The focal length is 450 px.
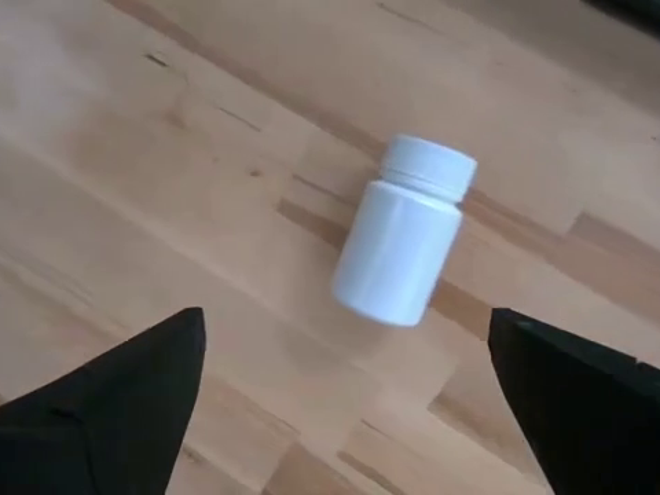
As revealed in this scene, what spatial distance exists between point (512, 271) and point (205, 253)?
0.473 ft

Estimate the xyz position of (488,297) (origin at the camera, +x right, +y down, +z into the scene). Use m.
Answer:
(0.071, 0.023, 0.203)

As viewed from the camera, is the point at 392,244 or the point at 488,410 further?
the point at 488,410

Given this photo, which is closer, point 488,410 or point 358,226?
point 358,226

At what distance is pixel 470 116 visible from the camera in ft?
0.64

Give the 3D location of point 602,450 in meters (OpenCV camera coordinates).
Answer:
(0.044, 0.033, 0.073)

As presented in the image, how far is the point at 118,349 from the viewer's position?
0.08 meters

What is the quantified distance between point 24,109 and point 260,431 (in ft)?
0.68

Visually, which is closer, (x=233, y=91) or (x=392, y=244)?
(x=392, y=244)

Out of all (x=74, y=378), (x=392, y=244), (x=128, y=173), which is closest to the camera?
(x=74, y=378)

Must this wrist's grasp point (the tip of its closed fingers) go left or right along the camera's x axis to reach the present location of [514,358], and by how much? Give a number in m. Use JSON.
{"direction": "right", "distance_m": 0.034}

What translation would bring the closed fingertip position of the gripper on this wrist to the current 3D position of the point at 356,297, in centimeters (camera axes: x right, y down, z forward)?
(0.4, 0.1, 6.3)

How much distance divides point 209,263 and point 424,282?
4.23 inches

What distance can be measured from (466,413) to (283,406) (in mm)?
88

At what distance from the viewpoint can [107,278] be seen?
0.23 metres

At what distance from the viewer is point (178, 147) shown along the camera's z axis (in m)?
0.21

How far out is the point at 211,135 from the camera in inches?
8.35

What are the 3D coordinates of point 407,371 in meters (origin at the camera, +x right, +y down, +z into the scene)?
(0.036, 0.059, 0.212)

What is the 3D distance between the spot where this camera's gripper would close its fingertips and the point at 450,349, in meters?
0.11

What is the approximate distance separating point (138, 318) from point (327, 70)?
15.7 centimetres

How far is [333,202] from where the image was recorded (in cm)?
20.8

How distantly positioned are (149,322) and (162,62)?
0.13 metres

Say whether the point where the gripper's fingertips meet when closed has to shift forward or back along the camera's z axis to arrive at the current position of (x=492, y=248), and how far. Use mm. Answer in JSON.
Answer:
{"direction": "forward", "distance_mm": 90}

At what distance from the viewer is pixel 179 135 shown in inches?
8.44

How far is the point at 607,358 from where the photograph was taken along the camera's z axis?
8.0cm

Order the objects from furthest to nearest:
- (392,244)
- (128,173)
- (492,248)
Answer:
(128,173) → (492,248) → (392,244)

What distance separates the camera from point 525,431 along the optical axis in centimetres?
9.4
